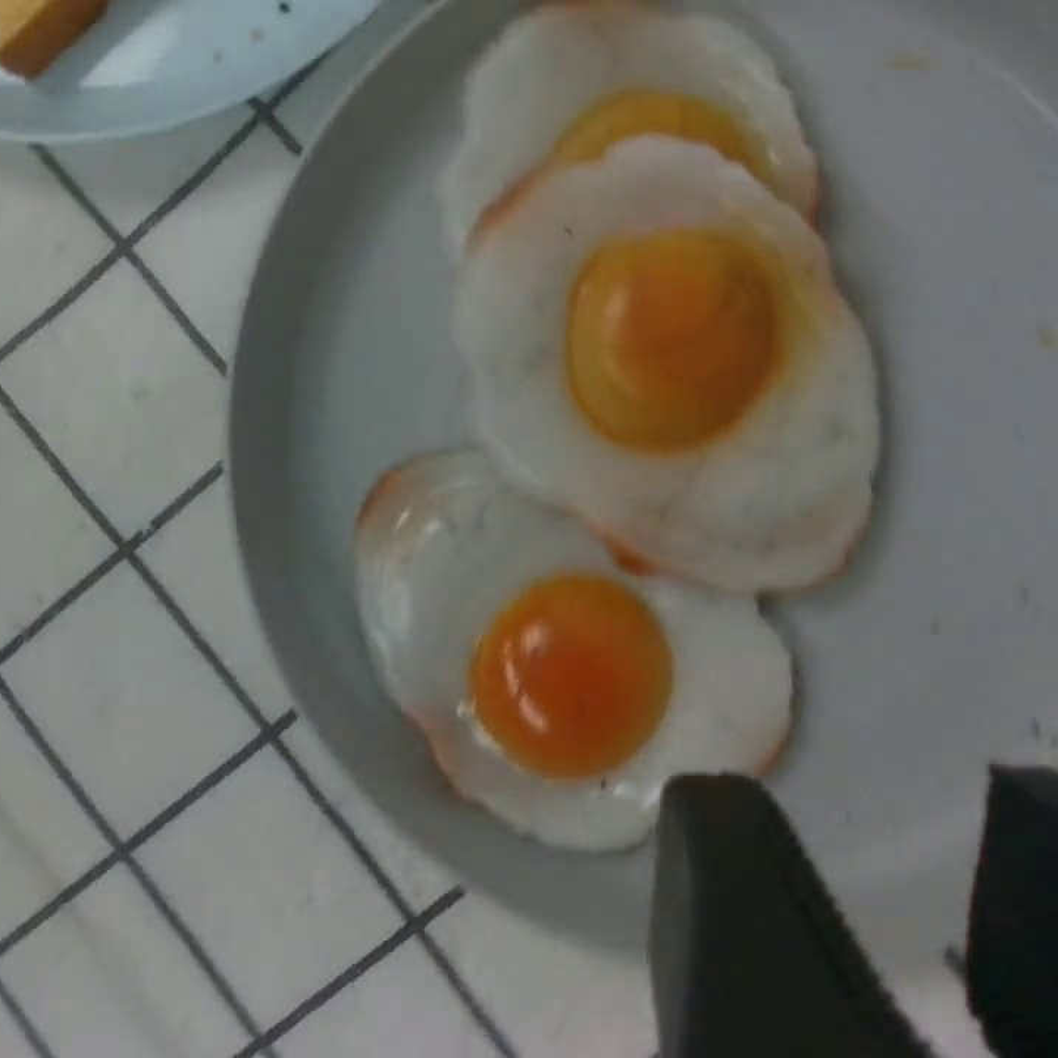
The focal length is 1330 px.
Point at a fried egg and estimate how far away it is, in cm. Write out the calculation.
Position in the image: (584, 678)
Edge pixels: (476, 803), (609, 559)
Size in the image = √((609 − 476)² + (803 − 559)²) = 278 px
Physical size ≈ 5.6 cm
Distance = focal length × physical size ÷ size in the image = 1330 × 5.6 ÷ 278 = 26.8 cm
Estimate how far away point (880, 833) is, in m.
0.263
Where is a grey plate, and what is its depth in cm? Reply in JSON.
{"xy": [1029, 629], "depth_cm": 26.0}
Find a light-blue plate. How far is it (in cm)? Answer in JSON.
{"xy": [172, 56], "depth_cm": 28.4}
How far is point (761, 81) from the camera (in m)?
0.264
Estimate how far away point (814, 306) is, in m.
0.261
